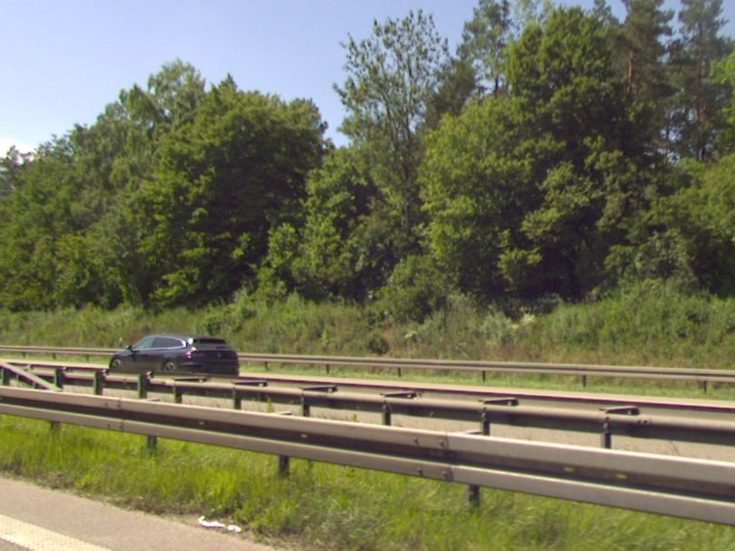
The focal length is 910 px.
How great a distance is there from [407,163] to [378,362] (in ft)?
34.3

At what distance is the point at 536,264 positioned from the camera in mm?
35989

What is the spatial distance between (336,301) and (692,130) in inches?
890

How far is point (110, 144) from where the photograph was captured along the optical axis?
7287 centimetres

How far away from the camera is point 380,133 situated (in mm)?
44630

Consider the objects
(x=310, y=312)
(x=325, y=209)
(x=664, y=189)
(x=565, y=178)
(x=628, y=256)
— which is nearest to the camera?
(x=628, y=256)

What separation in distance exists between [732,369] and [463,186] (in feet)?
49.7

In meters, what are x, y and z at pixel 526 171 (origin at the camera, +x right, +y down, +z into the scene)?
(6.53, -4.12, 36.90)

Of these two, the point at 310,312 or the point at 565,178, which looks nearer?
the point at 565,178

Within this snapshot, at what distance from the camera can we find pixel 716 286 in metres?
33.1

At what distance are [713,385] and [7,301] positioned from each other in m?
55.1

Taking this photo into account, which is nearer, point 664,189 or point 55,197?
point 664,189

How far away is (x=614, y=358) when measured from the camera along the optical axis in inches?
1214

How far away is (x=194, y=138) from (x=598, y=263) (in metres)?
27.7

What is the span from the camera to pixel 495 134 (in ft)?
126

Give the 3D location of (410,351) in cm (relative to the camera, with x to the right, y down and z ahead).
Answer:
(183, 310, 3804)

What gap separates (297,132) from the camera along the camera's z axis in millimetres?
52756

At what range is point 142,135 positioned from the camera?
6703 centimetres

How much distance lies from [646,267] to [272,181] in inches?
1065

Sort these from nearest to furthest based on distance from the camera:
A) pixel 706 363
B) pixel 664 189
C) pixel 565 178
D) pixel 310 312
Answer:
1. pixel 706 363
2. pixel 565 178
3. pixel 664 189
4. pixel 310 312

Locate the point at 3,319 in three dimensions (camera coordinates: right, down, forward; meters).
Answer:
(-26.72, 3.21, 69.71)

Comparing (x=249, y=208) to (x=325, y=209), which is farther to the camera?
(x=249, y=208)

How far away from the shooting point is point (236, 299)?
51.4 meters
